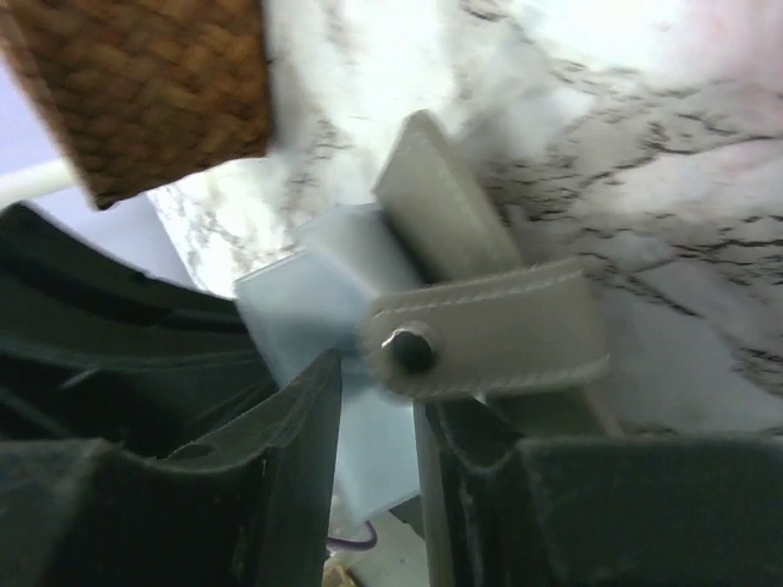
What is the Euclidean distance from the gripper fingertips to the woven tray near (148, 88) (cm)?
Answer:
~12.4 cm
